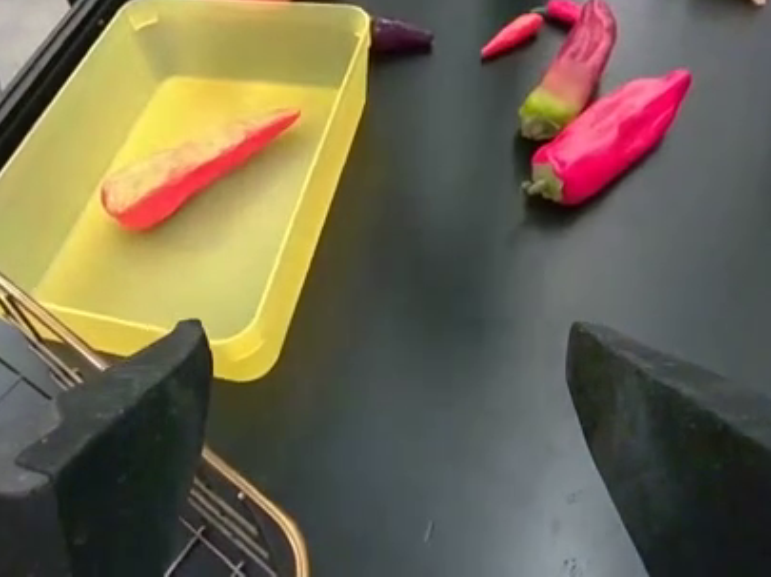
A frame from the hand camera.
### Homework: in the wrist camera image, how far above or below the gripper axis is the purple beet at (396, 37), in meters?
Shift 0.040 meters up to line up.

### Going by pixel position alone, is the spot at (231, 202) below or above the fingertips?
In the photo, the spot at (231, 202) is above the fingertips.

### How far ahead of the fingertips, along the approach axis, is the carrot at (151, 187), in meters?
Around 0.279 meters forward.

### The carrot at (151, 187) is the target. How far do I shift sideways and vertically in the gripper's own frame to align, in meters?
It's 0.128 meters to the left and 0.046 meters down in the gripper's frame.

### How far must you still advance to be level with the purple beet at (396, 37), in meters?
0.400 meters.

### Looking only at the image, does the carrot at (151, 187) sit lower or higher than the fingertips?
The carrot at (151, 187) is higher in the image.

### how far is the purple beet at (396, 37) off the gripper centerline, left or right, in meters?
Best guess: 0.034 meters to the right.

